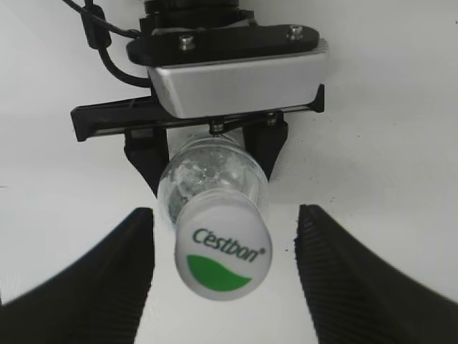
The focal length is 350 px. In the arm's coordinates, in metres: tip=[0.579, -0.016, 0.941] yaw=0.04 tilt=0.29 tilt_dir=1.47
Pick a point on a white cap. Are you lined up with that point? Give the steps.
White cap: at (222, 256)
Where the gripper would land: (227, 232)
Offset right in the picture ≈ -0.002 m
Offset up in the picture ≈ -0.002 m
Picture right, in the arm's axes = (cos(yaw), sin(yaw)) = (cos(0.04), sin(0.04)) = (0.999, 0.040)
Picture up, in the arm's axes = (-sin(yaw), cos(yaw)) = (-0.040, 0.999)
Move = offset right × picture right + offset up × picture up = -0.002 × (0.999, 0.040) + (-0.002) × (-0.040, 0.999) = (-0.002, -0.002) m
Goal = tip + move = (0.579, -0.016) + (-0.002, -0.002) = (0.577, -0.018) m
Distance to move = √((-0.002)² + (-0.002)²) = 0.003 m
Lined up (within 0.02 m)? 0.003 < 0.02, so yes
